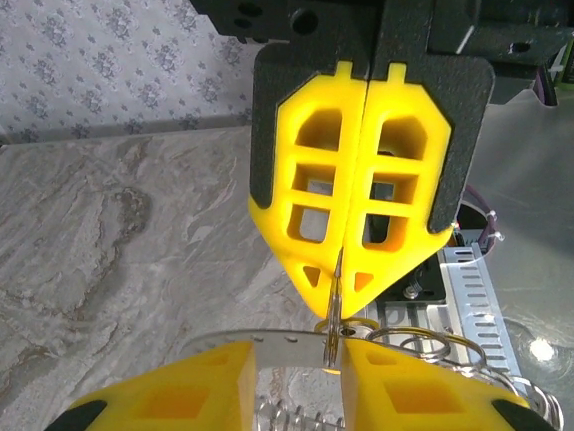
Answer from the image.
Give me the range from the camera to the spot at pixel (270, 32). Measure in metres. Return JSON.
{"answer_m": 0.114}
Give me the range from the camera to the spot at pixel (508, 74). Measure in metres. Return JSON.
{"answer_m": 0.119}
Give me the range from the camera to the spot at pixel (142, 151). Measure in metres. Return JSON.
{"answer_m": 0.651}
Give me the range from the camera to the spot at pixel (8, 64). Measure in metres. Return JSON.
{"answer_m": 0.695}
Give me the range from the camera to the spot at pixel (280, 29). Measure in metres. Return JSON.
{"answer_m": 0.110}
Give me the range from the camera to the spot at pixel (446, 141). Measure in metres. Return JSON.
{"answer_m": 0.087}
